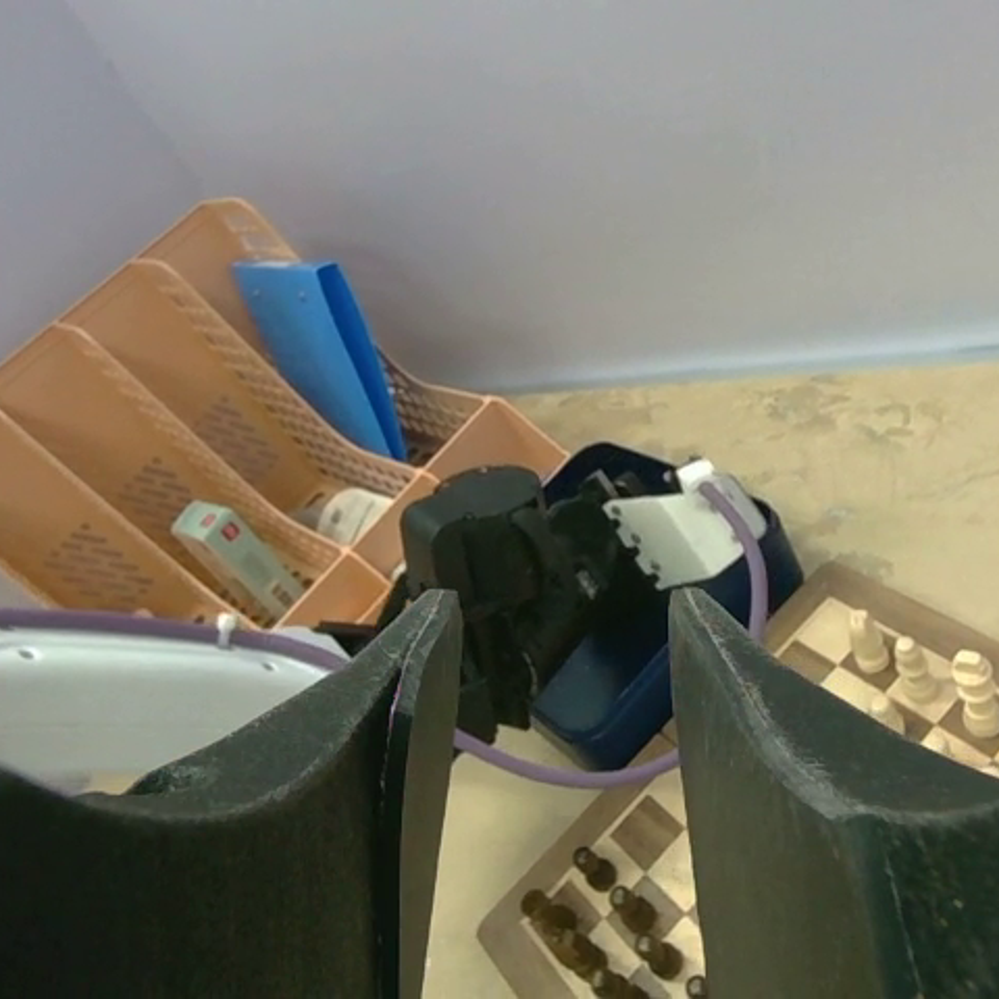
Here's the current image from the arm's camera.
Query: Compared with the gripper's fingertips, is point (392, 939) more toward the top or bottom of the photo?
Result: Bottom.
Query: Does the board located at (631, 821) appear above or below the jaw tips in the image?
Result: Below.
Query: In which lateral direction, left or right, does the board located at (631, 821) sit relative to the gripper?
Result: Right.
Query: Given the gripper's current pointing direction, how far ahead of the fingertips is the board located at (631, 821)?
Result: 88 millimetres.
